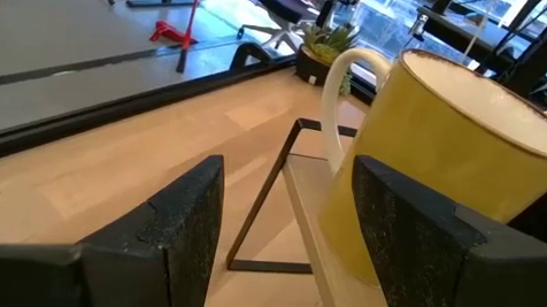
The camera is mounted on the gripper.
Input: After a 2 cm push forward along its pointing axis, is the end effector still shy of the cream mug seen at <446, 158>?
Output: Yes
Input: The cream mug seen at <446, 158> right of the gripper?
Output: Yes
